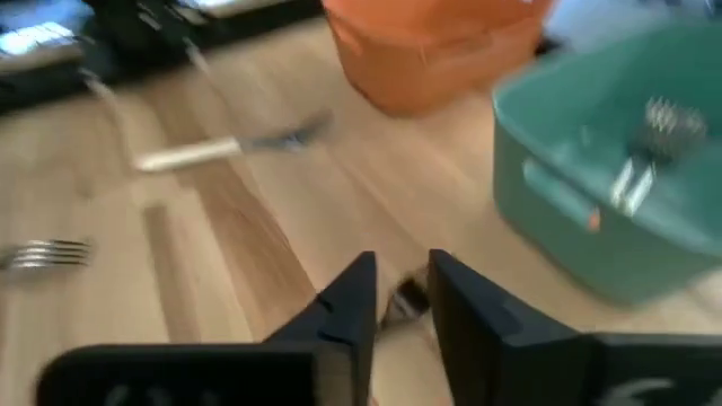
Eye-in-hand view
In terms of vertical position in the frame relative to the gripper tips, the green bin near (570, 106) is further up.
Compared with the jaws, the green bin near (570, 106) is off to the right.
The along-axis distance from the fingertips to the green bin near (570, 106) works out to 0.18 metres.
